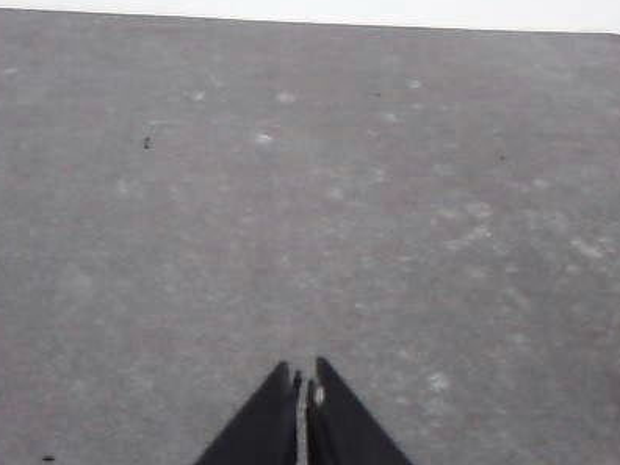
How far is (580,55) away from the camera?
26.84 inches

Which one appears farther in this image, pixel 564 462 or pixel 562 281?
pixel 562 281

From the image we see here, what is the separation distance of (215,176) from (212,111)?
95 millimetres

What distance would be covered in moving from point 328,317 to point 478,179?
0.18 m

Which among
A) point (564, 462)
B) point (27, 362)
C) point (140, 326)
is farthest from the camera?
point (140, 326)

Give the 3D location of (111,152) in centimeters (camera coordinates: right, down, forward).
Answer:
(-12.5, -5.1, 44.7)

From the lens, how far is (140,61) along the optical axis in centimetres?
58.9

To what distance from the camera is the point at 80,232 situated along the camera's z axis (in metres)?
0.37

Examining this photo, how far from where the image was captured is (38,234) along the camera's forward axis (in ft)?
1.20

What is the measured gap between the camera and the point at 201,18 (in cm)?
69.9

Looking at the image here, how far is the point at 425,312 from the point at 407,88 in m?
0.29

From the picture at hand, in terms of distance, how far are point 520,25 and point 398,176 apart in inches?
14.00

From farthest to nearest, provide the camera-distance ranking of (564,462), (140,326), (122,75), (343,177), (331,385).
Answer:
(122,75) → (343,177) → (140,326) → (564,462) → (331,385)

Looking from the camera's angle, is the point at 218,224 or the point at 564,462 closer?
the point at 564,462

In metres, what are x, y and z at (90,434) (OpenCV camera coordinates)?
(-0.081, 0.074, 0.262)

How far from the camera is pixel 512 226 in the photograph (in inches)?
16.09

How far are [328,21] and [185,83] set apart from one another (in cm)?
21.1

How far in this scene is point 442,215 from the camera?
1.352 ft

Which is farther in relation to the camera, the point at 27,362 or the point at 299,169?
the point at 299,169

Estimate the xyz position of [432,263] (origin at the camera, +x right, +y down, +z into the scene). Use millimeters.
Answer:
(64, 16, 370)

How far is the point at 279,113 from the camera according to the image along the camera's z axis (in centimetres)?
52.0

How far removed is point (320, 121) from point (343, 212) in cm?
12.5

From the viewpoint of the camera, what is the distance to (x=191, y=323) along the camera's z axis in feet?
1.04
